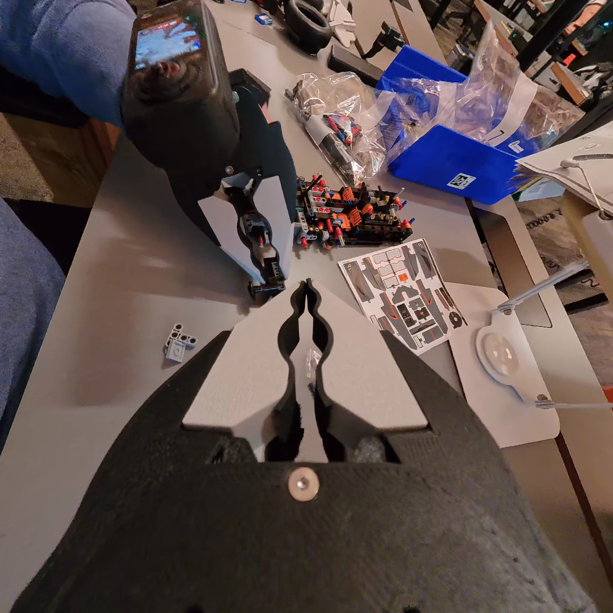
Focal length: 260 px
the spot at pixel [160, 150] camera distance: 10.5 cm
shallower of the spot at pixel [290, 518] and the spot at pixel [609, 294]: The spot at pixel [290, 518]
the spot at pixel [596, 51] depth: 223.7 cm
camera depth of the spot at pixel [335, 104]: 43.7 cm
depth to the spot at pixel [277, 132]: 18.0 cm
